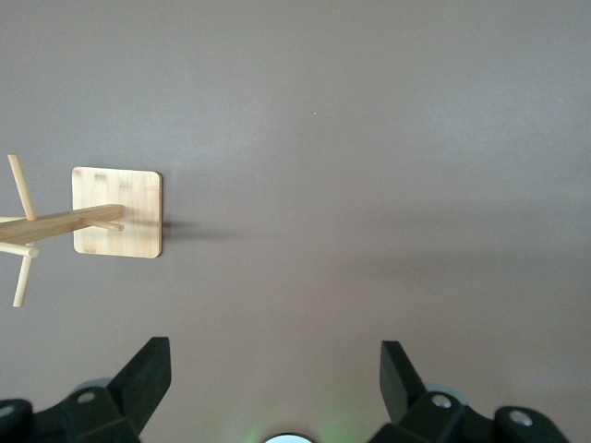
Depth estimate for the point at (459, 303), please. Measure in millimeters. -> I'd estimate 685 millimeters.
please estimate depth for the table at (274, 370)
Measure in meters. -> 0.708 meters or so.
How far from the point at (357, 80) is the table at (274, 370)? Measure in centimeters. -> Somewhere around 56.8 centimeters.
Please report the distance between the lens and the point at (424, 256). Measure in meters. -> Approximately 0.672 meters.
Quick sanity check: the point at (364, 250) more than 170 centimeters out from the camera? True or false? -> false
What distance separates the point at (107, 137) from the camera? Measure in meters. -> Roughly 0.642 meters.
